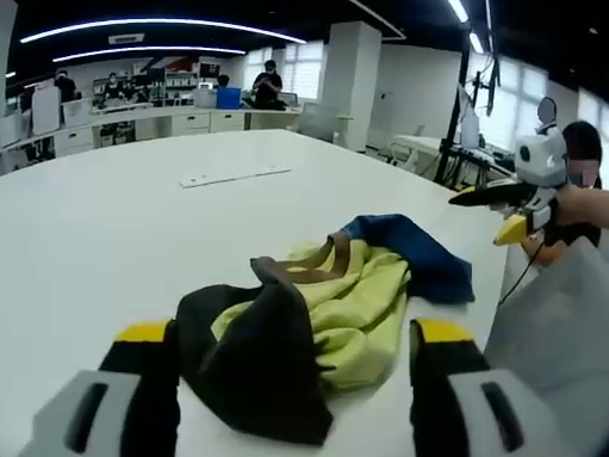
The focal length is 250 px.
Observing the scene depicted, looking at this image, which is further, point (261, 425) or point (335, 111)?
point (335, 111)

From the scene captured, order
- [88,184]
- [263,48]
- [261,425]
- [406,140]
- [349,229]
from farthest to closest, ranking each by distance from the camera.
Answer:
1. [263,48]
2. [406,140]
3. [88,184]
4. [349,229]
5. [261,425]

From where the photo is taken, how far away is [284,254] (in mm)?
339

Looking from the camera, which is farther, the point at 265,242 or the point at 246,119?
the point at 246,119

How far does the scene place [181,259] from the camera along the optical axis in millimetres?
297

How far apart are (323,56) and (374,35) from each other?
1.53 meters

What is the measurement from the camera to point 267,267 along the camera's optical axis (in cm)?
23.0

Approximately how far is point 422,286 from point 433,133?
4861 millimetres

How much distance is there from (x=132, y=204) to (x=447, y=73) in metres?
5.25

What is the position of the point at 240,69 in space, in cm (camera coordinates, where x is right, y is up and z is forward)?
(-182.6, 459.5, 606.4)

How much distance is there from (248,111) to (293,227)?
8.092 ft

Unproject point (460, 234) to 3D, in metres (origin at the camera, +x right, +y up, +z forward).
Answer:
(0.333, -0.016, 0.461)

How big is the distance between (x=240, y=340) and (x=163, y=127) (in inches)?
105.82

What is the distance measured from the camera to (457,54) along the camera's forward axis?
3.25 metres

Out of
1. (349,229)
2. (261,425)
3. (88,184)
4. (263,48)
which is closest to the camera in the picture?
(261,425)

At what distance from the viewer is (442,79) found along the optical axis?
3642mm

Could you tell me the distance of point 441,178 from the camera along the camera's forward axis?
0.96 meters

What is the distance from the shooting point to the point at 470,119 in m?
0.83

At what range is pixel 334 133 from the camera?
288.9 cm

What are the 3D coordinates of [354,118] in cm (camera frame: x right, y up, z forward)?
(90.0, 191.6, 406.1)

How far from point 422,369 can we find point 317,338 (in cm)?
10.6

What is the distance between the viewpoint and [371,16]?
3085 mm

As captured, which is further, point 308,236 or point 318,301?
point 308,236
